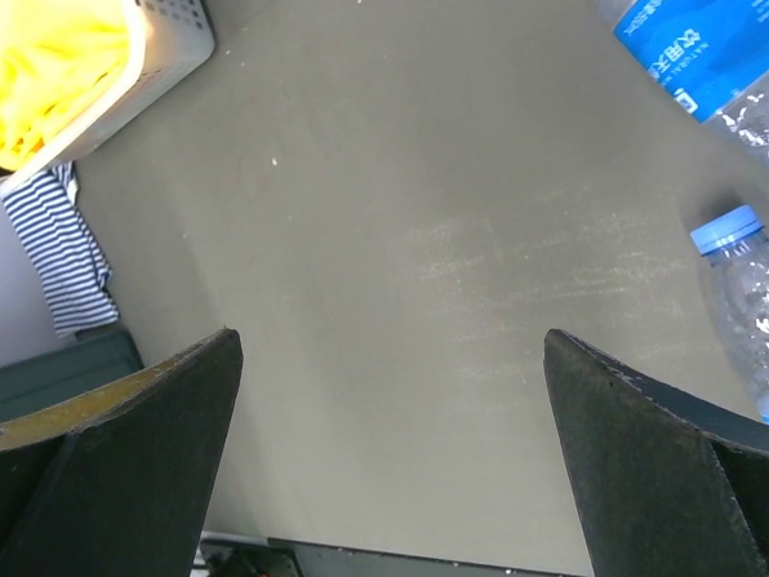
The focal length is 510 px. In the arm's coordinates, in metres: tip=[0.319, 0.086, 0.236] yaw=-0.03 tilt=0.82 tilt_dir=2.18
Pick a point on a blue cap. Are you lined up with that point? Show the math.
Blue cap: at (742, 222)
Where the gripper would land if lowered straight down: (577, 235)
Error right in the picture ≈ 0.089 m
Error up in the picture ≈ 0.021 m
Picture right, in the arm's axes = (cos(yaw), sin(yaw)) = (cos(-0.03), sin(-0.03)) = (1.000, -0.030)
Picture up, in the arm's axes = (-sin(yaw), cos(yaw)) = (0.030, 1.000)
Move = error right * picture right + error up * picture up = 0.089 * (1.000, -0.030) + 0.021 * (0.030, 1.000) = (0.090, 0.018) m
New position = tip + move = (0.319, 0.086) + (0.090, 0.018) = (0.409, 0.104) m
Distance to move = sqrt(0.090^2 + 0.018^2) = 0.092 m
Lined up (within 0.02 m)? 0.092 >= 0.02, so no
